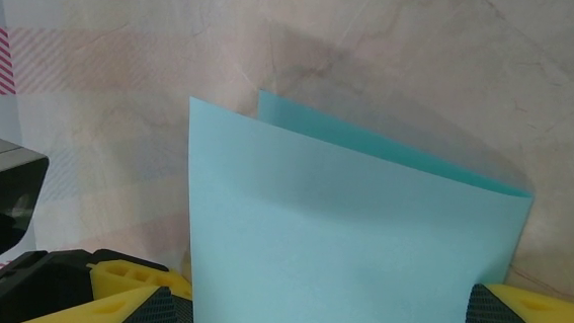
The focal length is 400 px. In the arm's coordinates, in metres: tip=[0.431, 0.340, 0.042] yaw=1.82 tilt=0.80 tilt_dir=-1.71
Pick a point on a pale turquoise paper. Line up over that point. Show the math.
Pale turquoise paper: at (338, 258)
Going straight down, the gripper lands at: (375, 274)
Offset right in the picture ≈ -0.012 m
Offset up in the picture ≈ 0.002 m
Picture right, in the arm's axes = (cos(yaw), sin(yaw)) = (cos(1.82), sin(1.82)) = (-0.247, 0.969)
Picture up, in the arm's axes = (-sin(yaw), cos(yaw)) = (-0.969, -0.247)
Move = offset right · picture right + offset up · picture up = -0.012 · (-0.247, 0.969) + 0.002 · (-0.969, -0.247) = (0.001, -0.012) m
New position = tip + move = (0.431, 0.340) + (0.001, -0.012) = (0.432, 0.328) m
Distance to move = √(0.001² + (-0.012)²) = 0.012 m
Lined up to begin with (within 0.02 m)? 0.012 < 0.02, so yes
